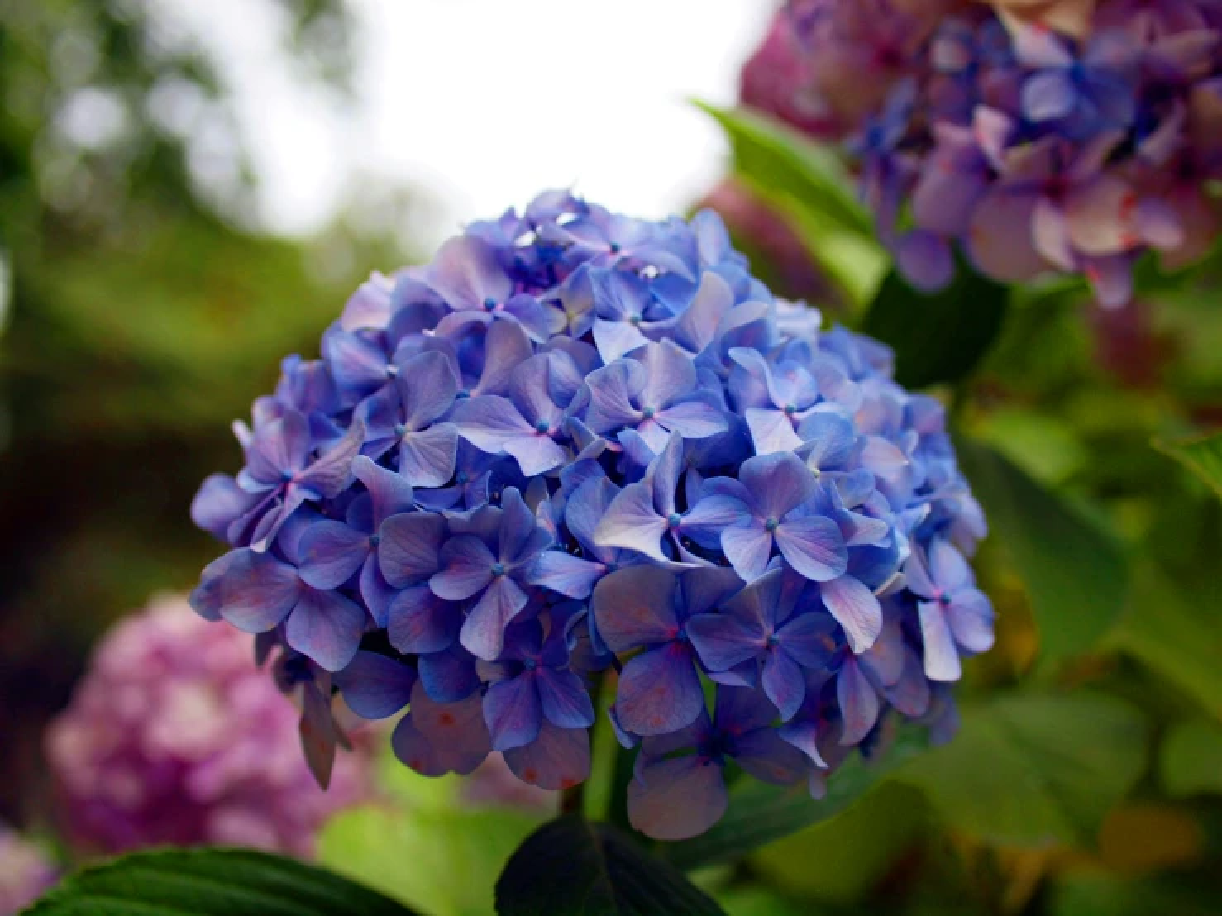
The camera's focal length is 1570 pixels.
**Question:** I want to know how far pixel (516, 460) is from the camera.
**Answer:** 12.4 in or so.

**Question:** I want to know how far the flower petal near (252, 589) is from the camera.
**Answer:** 12.8 in or so.

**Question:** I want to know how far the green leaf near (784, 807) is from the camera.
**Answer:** 15.6 in or so.

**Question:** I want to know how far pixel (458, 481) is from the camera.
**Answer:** 12.6 in or so.

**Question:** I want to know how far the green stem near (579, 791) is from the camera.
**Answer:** 14.8 in or so.

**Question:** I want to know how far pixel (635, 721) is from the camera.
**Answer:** 12.1 in or so.

